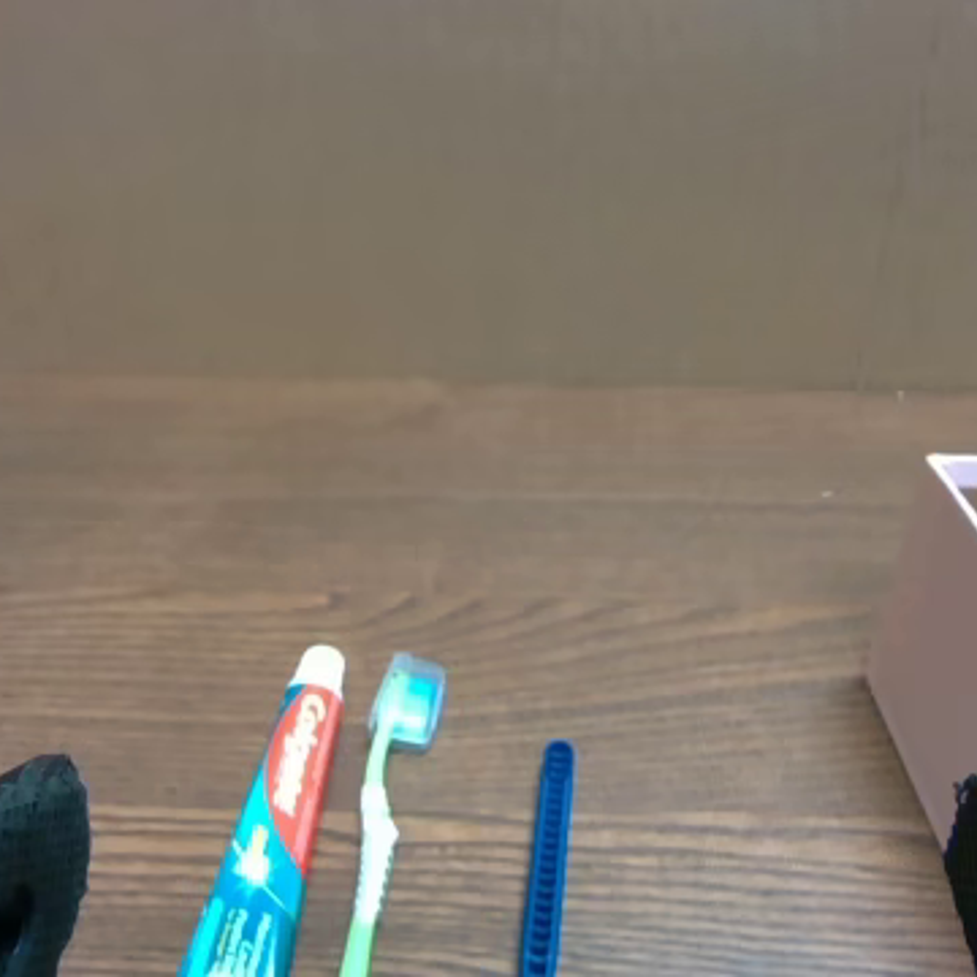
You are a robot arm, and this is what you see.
Operator: If someone pokes the right side of the toothpaste tube seen at (232, 918) from the camera's perspective, does it slide closer or farther with respect to the toothbrush seen at (411, 690)?
Robot: farther
Operator: Explaining to a person looking back at the camera: is the toothpaste tube seen at (232, 918) on their right or left relative to the toothbrush seen at (411, 690)?
Robot: right
